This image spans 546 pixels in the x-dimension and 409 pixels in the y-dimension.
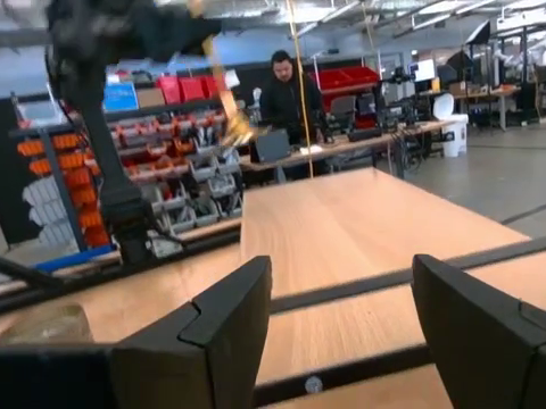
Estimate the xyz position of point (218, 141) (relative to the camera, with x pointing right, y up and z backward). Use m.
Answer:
(-0.321, 0.382, -2.269)

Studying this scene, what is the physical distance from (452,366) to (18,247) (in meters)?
3.935

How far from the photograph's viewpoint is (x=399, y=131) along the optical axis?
2715mm

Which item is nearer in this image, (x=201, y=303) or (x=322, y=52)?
(x=201, y=303)

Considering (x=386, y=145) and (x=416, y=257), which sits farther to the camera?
(x=386, y=145)

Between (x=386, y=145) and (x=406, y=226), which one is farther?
(x=386, y=145)

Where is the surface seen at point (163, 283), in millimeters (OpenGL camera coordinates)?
(-187, -136, -650)

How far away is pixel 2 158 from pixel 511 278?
3.789m

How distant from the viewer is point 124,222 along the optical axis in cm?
69.3

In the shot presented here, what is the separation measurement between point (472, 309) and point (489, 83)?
562.3cm

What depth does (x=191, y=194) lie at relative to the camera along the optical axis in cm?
231.6

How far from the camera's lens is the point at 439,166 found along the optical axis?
4334mm

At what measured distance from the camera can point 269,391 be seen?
157mm

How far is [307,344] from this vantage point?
0.180m

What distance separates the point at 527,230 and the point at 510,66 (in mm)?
3316

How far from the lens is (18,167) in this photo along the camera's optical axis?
3.191 metres

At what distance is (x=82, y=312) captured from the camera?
0.402 metres

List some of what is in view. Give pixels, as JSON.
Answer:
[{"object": "person", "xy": [282, 91]}]
